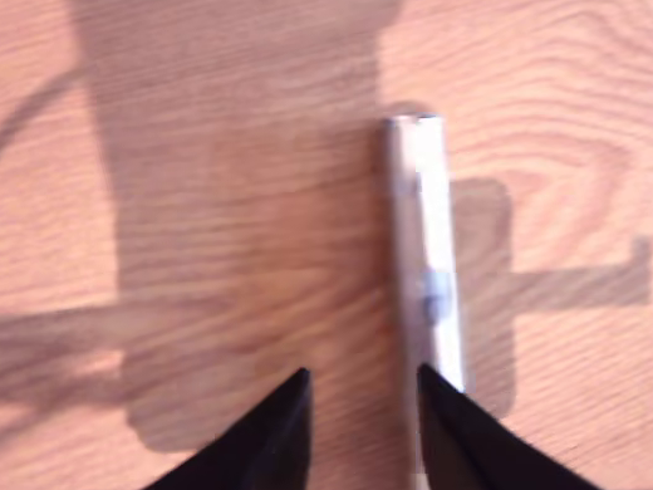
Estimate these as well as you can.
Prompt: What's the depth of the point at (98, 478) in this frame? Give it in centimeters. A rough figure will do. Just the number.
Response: 16

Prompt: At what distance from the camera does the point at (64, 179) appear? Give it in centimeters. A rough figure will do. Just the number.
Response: 15

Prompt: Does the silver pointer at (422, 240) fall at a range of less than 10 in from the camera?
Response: Yes.

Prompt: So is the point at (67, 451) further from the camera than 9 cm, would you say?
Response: Yes.

